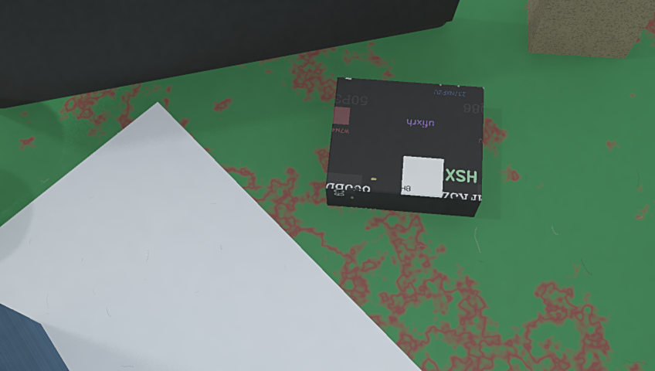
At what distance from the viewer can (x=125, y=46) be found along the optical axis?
1.408ft

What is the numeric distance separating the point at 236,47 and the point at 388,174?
130mm

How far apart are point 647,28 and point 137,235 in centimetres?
36.3

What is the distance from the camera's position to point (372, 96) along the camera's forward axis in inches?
17.41

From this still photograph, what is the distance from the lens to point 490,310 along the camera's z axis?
1.381ft

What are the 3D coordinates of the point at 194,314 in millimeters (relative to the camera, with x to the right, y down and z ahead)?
(-78, 76, 423)

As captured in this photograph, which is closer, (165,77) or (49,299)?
(49,299)

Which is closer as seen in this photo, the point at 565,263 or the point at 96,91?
the point at 565,263

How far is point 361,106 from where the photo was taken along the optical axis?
44.0cm

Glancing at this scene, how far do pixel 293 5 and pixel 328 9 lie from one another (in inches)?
0.98

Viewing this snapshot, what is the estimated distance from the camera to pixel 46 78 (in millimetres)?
449

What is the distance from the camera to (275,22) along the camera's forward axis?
438 mm

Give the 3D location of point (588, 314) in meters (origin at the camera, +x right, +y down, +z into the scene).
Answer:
(0.151, 0.075, 0.418)

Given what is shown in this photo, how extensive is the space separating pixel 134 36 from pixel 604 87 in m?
0.299

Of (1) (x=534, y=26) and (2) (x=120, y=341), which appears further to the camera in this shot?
(1) (x=534, y=26)

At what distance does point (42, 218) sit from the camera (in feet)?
1.472

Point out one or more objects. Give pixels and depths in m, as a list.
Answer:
- box [406, 147]: 0.429 m

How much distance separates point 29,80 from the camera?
44.8cm
